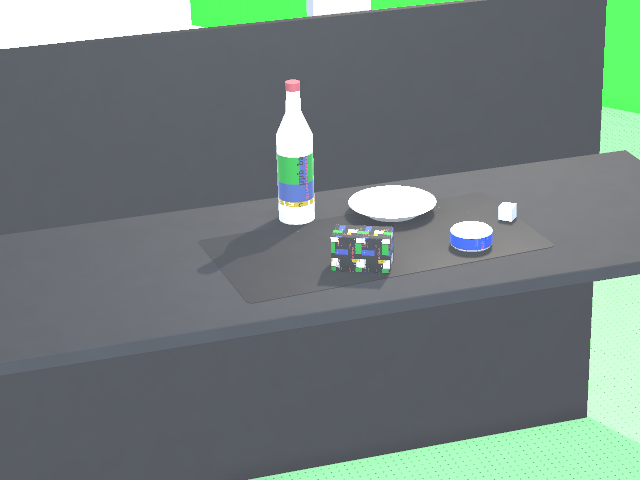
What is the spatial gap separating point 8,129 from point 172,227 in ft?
1.374

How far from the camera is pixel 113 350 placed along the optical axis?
282.6 cm

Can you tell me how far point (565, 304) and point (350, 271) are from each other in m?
1.057

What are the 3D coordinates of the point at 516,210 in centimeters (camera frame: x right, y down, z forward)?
(41.3, -6.2, 331.0)

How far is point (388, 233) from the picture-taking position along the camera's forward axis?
10.053ft

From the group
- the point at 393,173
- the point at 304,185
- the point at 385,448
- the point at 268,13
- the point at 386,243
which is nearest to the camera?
the point at 386,243

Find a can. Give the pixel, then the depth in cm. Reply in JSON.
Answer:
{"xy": [471, 236], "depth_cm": 313.9}

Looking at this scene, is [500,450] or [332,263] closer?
[332,263]

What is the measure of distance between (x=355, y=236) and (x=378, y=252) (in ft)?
0.178

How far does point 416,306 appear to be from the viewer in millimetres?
2980

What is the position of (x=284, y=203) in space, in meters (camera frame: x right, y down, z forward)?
(-0.074, -0.076, 3.295)

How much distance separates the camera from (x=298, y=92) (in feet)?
10.569

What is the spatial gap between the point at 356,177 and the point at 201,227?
50.2cm

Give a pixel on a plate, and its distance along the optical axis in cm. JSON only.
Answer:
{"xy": [392, 203], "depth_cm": 339.0}

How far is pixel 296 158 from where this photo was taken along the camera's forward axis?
10.651 feet

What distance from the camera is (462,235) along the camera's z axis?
314.4cm

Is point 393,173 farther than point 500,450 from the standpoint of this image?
No

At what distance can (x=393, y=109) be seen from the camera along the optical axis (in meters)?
3.626

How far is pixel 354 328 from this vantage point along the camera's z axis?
381.4 cm
